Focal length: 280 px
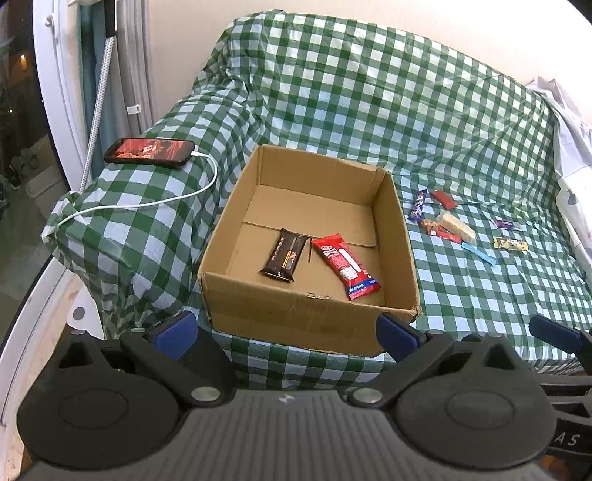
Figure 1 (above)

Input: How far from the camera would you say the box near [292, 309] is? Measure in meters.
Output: 0.320
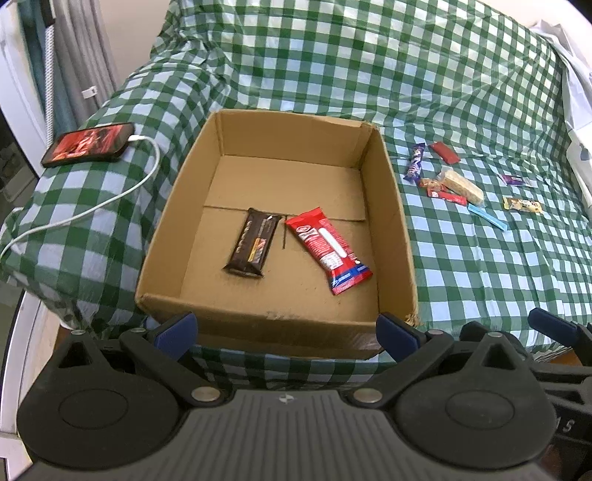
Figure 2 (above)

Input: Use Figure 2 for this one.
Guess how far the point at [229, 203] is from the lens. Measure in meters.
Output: 0.420
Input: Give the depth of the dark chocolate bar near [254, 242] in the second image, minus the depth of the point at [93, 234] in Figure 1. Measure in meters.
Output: 0.092
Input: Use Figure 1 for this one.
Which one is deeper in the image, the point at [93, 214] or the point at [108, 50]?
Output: point at [108, 50]
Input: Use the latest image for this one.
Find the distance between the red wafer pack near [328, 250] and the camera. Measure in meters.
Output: 0.365
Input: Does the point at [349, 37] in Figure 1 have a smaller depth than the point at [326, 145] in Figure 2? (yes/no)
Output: no
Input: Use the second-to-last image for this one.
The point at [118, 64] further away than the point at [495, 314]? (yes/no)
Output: yes
